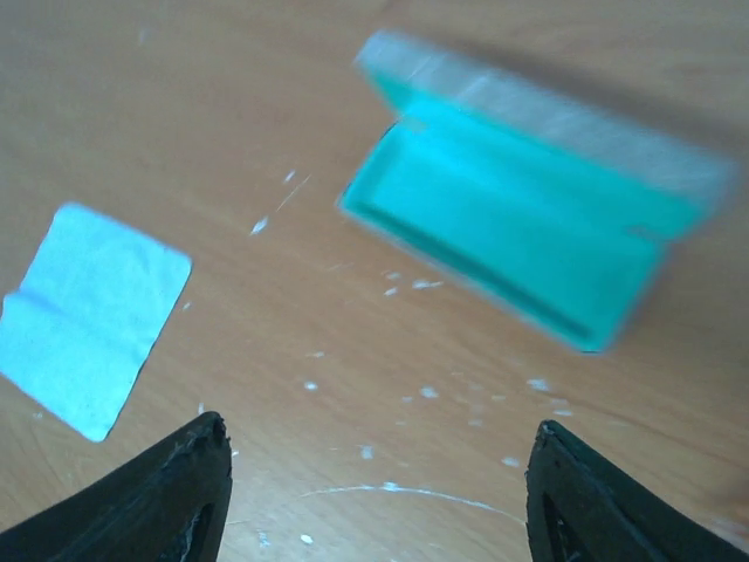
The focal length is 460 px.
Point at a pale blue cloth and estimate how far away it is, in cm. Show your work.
Position in the image: (82, 322)
Opposite edges: (39, 401), (127, 226)
Apparent size = √((127 − 39)² + (401 − 226)²) = 196 px
Actual size ≈ 13.6 cm
Distance from the camera = focal length × actual size ÷ apparent size = 460 × 13.6 ÷ 196 = 31.9 cm
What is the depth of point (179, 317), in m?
0.30
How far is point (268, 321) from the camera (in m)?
0.28
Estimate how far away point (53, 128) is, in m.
0.38
